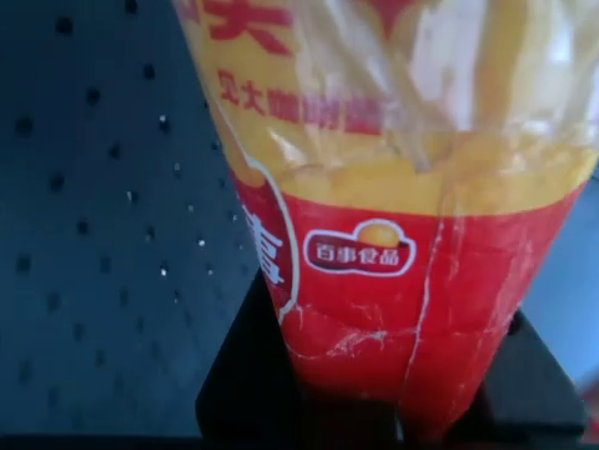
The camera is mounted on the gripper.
The distance between the lens and the point at (58, 25) is 13.6 centimeters.
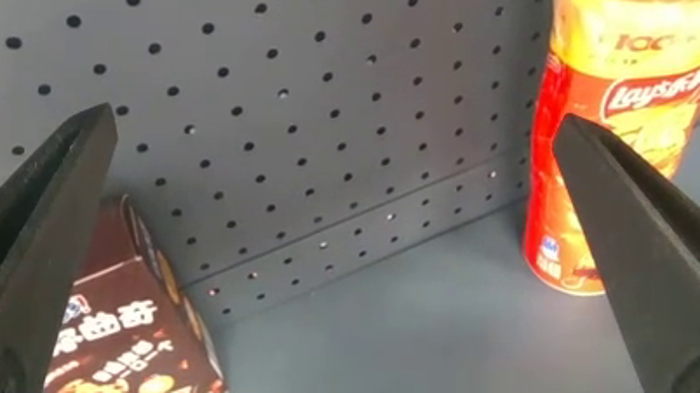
The distance between the lens and the point at (93, 294) is 24.9 centimeters.
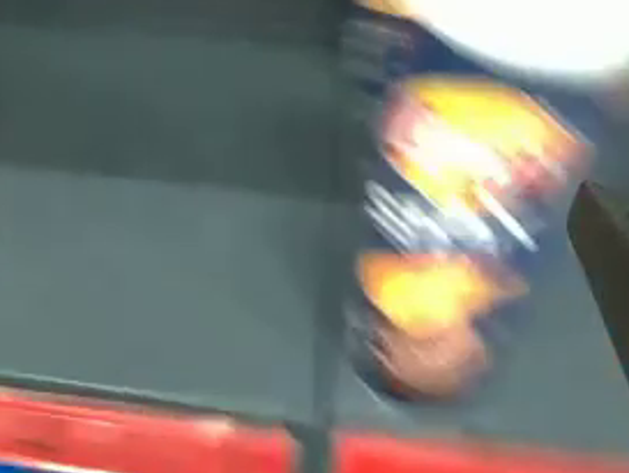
The distance between the lens and the point at (19, 391) is 35.5 centimeters.
